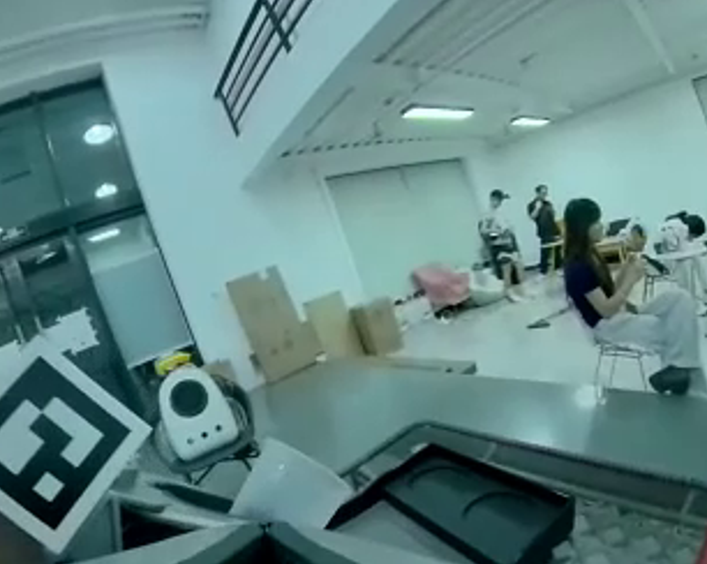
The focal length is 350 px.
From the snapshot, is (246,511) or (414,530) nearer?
(246,511)

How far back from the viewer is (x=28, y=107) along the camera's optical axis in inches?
119.83

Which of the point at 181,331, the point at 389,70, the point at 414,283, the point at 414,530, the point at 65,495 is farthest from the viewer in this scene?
the point at 414,283

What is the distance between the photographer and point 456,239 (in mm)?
6074

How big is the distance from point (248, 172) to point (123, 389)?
292.5 centimetres

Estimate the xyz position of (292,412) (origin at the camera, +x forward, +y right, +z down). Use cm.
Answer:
(274.5, -48.5, 108.5)

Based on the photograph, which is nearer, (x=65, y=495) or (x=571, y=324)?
(x=65, y=495)

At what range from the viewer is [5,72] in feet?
8.791

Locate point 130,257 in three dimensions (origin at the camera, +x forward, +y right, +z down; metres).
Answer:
(3.498, -2.503, -0.370)

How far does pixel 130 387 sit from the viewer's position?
10.570 ft

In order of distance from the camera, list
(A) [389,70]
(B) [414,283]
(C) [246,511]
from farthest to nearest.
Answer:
(B) [414,283]
(A) [389,70]
(C) [246,511]

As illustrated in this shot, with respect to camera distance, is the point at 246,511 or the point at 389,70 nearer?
the point at 246,511

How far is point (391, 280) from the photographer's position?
5185 millimetres

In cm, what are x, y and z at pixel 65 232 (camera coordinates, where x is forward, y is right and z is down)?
(311.7, -314.0, -71.3)

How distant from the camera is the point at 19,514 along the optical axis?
2.77 inches

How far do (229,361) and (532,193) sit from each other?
18.185ft

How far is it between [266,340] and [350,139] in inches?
116.37

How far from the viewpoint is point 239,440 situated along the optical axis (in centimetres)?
134.5

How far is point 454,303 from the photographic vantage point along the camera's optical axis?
17.355 feet

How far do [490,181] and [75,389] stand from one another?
7.262 metres

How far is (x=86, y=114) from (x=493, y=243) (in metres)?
5.954

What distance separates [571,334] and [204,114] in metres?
4.714

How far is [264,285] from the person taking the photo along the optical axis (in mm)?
3863
